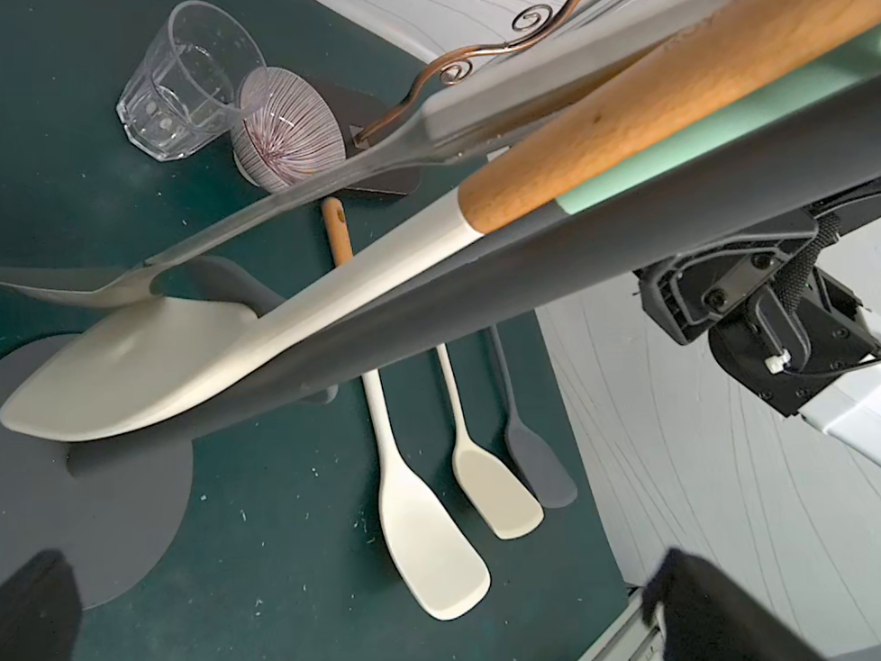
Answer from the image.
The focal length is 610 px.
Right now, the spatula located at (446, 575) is 42.5 centimetres from the gripper tips.
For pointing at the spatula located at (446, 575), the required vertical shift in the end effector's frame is down.
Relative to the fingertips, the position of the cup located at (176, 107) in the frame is higher.
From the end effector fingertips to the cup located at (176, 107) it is 37.3 centimetres.
